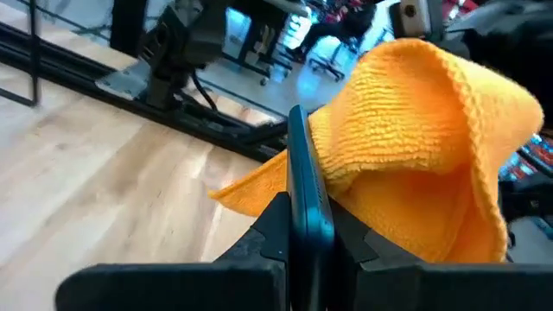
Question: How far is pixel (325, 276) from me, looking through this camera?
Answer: Approximately 2.9 inches

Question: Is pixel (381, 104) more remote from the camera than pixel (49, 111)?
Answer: No

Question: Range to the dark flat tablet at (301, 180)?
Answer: Approximately 3.6 inches

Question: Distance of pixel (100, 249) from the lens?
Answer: Approximately 9.6 inches

